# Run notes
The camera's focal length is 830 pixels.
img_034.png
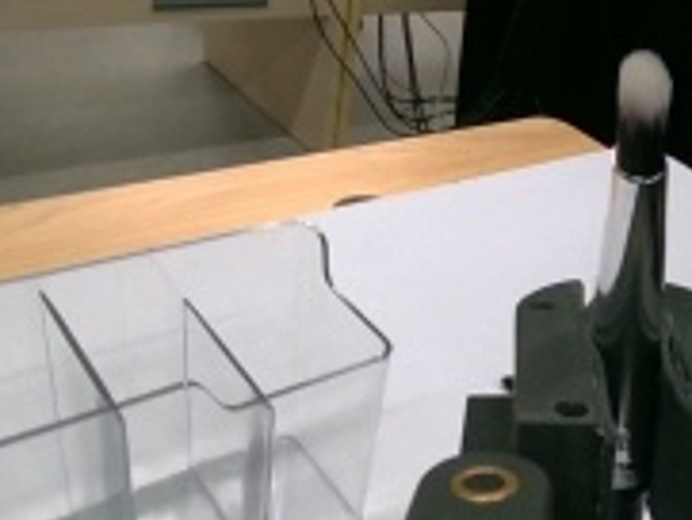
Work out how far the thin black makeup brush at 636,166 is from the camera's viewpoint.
The camera is separated from the thin black makeup brush at 636,166 by 8.0 cm.

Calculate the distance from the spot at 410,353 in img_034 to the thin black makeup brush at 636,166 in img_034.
Taking depth into account, the spot at 410,353 in img_034 and the thin black makeup brush at 636,166 in img_034 are 32.3 cm apart.

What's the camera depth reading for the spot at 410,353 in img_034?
Looking through the camera, the spot at 410,353 in img_034 is about 39.8 cm away.

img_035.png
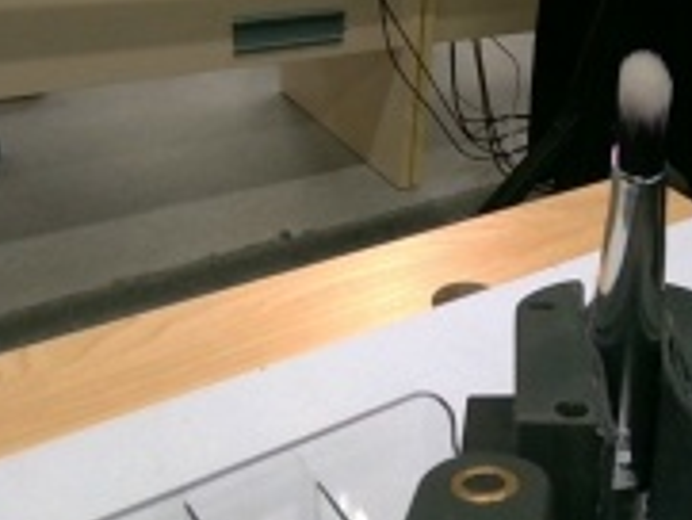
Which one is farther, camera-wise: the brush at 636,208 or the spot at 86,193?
Between the brush at 636,208 and the spot at 86,193, the one lying at greater depth is the spot at 86,193.

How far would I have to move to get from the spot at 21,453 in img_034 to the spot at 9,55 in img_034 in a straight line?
The estimated distance from the spot at 9,55 in img_034 to the spot at 21,453 in img_034 is 209.6 cm.

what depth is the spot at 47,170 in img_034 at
The spot at 47,170 in img_034 lies at roughly 172.0 cm from the camera.

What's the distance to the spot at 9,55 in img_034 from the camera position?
The camera sees the spot at 9,55 in img_034 at a depth of 212.9 cm.

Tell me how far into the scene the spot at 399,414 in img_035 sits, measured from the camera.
The distance from the camera to the spot at 399,414 in img_035 is 27.5 cm.

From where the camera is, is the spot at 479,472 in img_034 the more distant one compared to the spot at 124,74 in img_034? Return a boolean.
false

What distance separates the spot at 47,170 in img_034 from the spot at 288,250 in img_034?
Measured in 3D, the distance from the spot at 47,170 in img_034 to the spot at 288,250 in img_034 is 152.7 cm.

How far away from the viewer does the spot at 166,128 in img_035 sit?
The spot at 166,128 in img_035 is at a depth of 206.4 cm.

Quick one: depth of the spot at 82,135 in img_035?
The depth at the spot at 82,135 in img_035 is 200.6 cm.

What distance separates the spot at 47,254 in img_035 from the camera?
The distance between the camera and the spot at 47,254 in img_035 comes out to 162.0 cm.

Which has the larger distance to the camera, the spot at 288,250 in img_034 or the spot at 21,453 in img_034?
As for the spot at 288,250 in img_034 and the spot at 21,453 in img_034, the farther away is the spot at 288,250 in img_034.

